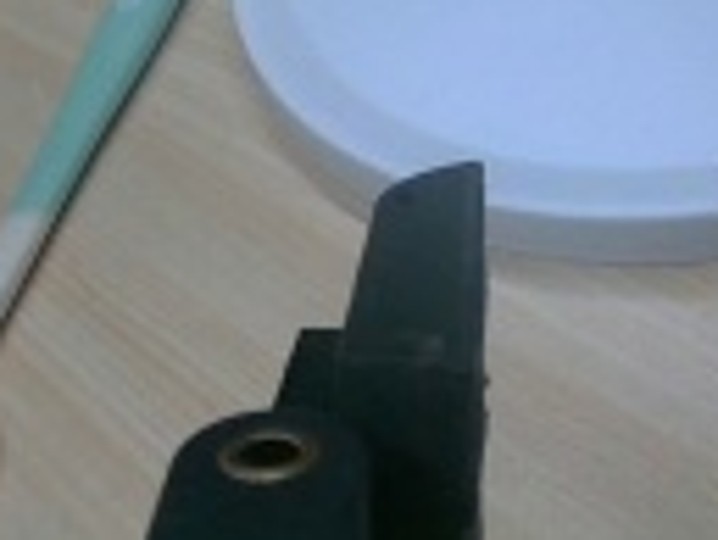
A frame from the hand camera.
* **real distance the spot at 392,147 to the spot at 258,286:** 3.6 cm
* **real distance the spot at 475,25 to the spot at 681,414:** 9.5 cm
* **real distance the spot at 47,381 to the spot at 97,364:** 1.0 cm
